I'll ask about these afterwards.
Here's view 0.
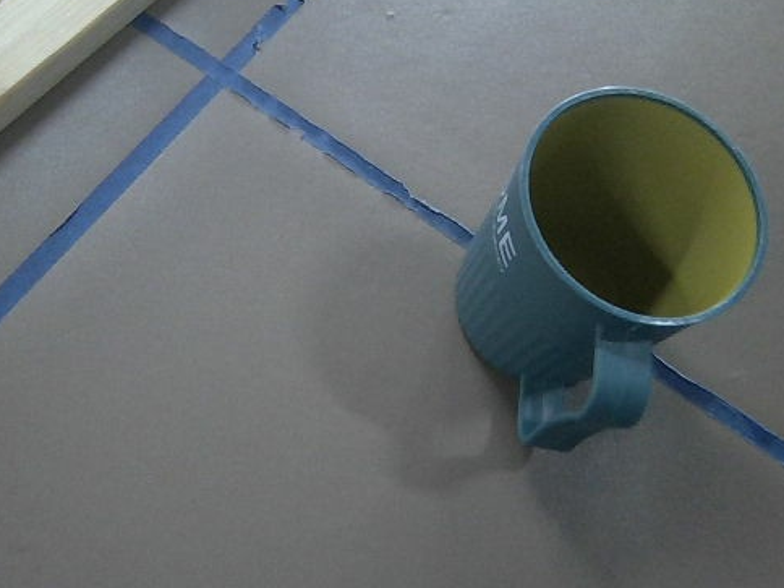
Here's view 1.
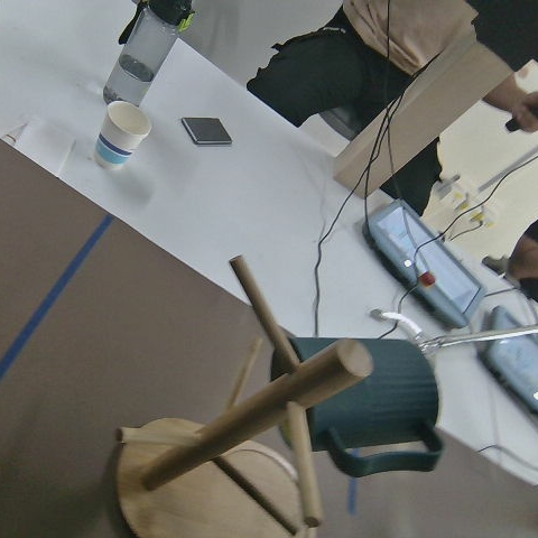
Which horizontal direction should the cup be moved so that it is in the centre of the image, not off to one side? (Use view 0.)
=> left
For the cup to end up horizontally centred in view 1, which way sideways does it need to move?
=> right
